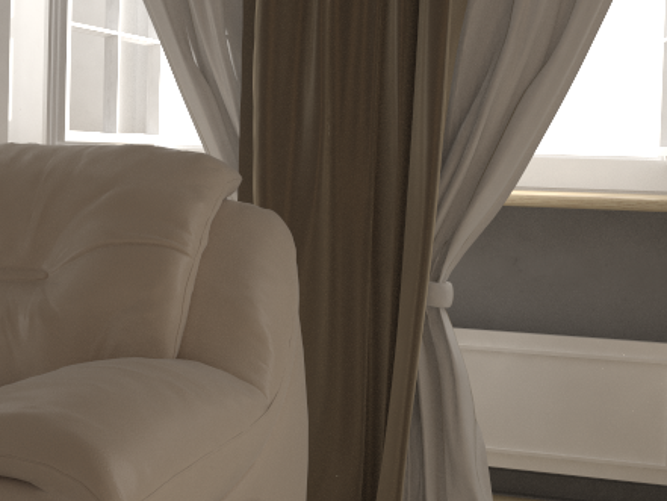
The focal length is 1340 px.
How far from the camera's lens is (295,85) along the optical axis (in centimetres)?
287

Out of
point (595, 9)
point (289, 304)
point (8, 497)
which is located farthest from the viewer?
point (595, 9)

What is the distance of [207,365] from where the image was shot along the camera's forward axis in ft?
7.39

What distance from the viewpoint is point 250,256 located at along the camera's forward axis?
7.88 ft

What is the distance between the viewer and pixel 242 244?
2422 millimetres

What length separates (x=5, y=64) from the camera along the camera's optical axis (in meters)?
3.56

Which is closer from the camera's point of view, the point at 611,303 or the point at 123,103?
the point at 611,303

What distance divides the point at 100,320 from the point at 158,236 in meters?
0.17

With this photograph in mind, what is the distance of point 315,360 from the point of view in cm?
289

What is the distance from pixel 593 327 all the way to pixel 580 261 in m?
0.18

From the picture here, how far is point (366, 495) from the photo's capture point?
2994mm

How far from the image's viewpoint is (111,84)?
3618 mm

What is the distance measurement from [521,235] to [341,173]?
85 cm

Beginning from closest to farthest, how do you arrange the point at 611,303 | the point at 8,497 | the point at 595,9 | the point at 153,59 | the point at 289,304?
the point at 8,497 → the point at 289,304 → the point at 595,9 → the point at 611,303 → the point at 153,59

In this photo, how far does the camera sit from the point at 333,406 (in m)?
2.94

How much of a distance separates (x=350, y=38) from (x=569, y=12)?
0.46 metres

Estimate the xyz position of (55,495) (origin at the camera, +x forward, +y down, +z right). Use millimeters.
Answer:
(1676, 309, -350)

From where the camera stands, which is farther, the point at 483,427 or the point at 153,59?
the point at 153,59

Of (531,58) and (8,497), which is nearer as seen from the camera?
(8,497)

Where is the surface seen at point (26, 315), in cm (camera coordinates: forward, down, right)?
(224, 11, -52)

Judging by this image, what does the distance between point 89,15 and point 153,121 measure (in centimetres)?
36

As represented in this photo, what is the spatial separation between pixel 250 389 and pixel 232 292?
188 millimetres

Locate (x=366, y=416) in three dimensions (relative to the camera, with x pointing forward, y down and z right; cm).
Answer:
(298, 36, 7)
